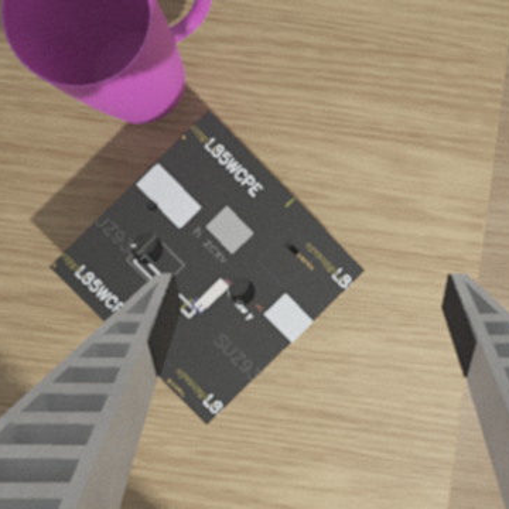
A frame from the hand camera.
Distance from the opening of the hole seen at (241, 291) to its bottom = 0.7 cm
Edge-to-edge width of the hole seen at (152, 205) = 0.7 cm
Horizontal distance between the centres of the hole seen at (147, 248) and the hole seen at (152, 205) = 2.6 cm
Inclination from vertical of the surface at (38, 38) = 2 deg
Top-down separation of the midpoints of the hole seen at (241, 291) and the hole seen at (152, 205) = 7.4 cm
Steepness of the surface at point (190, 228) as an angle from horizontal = 0 deg
